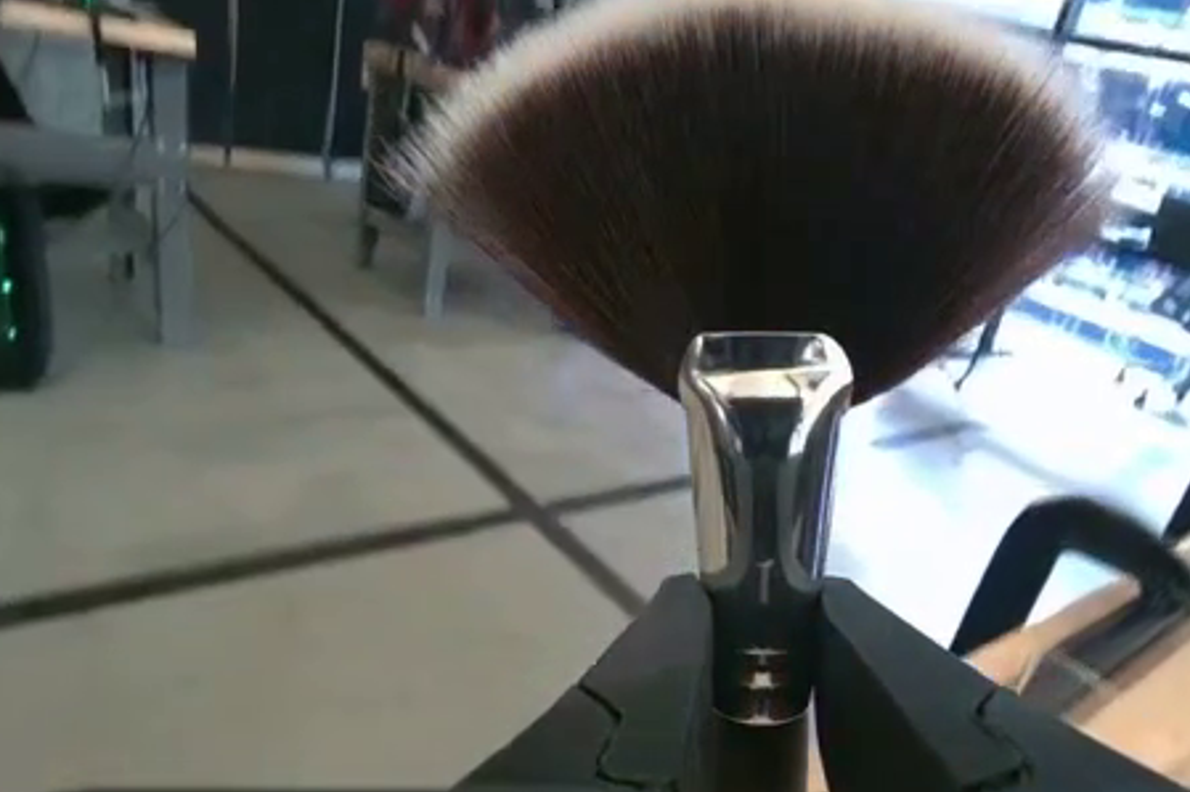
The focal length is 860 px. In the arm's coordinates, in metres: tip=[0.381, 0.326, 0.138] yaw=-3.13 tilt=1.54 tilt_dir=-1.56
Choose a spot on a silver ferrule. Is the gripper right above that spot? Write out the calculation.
Silver ferrule: at (761, 438)
Going straight down, the gripper lands at: (766, 621)
Gap right in the picture ~ -0.007 m
Gap up in the picture ~ -0.007 m (as if seen from straight overhead; perspective puts the point's pixel above the landing spot)
Picture right, in the arm's axes = (cos(yaw), sin(yaw)) = (cos(-3.13), sin(-3.13)) = (-1.000, -0.012)
Picture up, in the arm's axes = (-sin(yaw), cos(yaw)) = (0.012, -1.000)
Move = gap right * picture right + gap up * picture up = -0.007 * (-1.000, -0.012) + (-0.007) * (0.012, -1.000) = (0.007, 0.007) m
New position = tip + move = (0.381, 0.326) + (0.007, 0.007) = (0.388, 0.333) m
Distance to move = sqrt(0.007**2 + 0.007**2) = 0.010 m
Lined up (within 0.02 m)? 0.010 < 0.02, so yes
